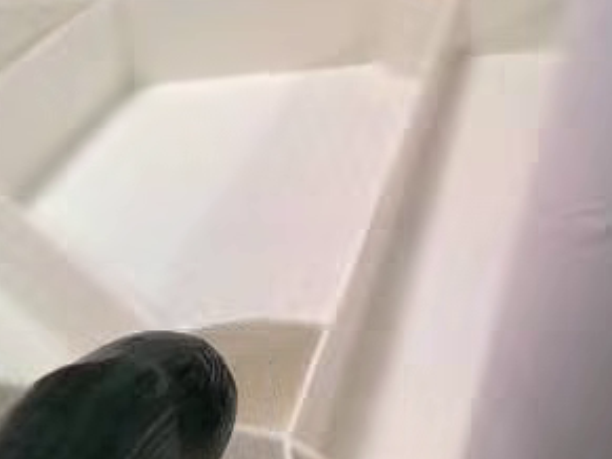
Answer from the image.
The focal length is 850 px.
The spot at pixel (135,434) is it farther from camera than the spot at pixel (610,186)? (Y/N)
Y
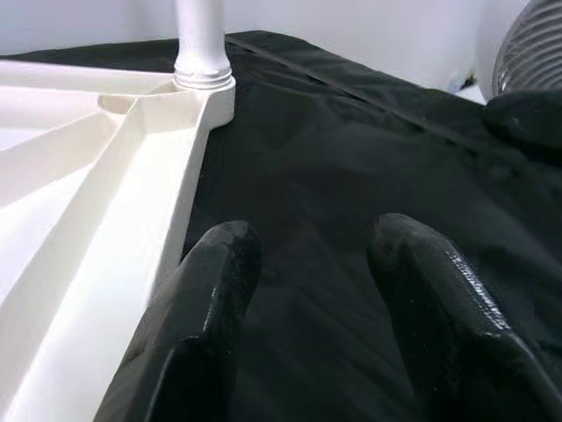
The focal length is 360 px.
The spot at pixel (13,157) is it farther from camera than the spot at pixel (239,107)? (Y/N)
N
